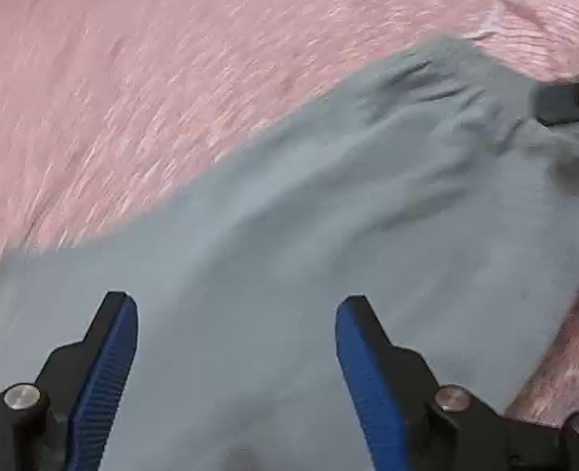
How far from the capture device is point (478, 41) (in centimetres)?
30.2

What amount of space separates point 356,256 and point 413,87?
11.9 centimetres

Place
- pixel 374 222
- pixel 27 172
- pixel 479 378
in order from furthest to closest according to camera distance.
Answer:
pixel 27 172, pixel 374 222, pixel 479 378

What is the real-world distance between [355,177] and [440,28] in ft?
0.587

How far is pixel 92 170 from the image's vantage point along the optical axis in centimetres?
30.7

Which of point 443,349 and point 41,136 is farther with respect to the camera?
point 41,136

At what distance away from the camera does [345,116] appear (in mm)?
258

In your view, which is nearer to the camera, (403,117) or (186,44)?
(403,117)

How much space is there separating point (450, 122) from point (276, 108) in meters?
0.116

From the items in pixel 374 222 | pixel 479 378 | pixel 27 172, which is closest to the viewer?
pixel 479 378

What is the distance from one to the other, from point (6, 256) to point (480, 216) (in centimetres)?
27.1

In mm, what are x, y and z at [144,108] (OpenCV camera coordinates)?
(-111, -97, 347)

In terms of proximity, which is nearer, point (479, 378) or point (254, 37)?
point (479, 378)

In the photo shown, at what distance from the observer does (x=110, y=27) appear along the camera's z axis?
522 mm

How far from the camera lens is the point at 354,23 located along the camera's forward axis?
36.0cm

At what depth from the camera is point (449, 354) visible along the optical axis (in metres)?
0.164

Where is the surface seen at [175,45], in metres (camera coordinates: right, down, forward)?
(-0.106, -0.178, 0.419)

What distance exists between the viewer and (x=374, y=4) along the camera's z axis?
0.378m

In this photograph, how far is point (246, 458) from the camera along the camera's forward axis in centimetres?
15.3

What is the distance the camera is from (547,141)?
212mm

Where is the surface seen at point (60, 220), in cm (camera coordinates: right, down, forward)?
(-14.2, -0.7, 27.7)

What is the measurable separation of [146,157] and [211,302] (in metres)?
0.142

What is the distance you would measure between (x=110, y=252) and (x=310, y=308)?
11.6 centimetres
